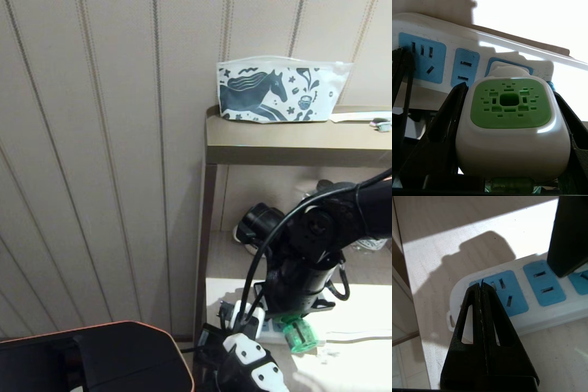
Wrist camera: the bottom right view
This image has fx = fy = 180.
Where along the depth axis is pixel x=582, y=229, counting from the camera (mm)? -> 71
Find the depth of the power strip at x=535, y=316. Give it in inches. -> 5.0
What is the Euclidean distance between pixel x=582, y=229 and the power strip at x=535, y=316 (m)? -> 0.069
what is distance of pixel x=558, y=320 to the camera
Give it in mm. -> 130
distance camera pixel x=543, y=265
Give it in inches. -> 5.6
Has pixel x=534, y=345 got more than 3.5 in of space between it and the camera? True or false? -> true
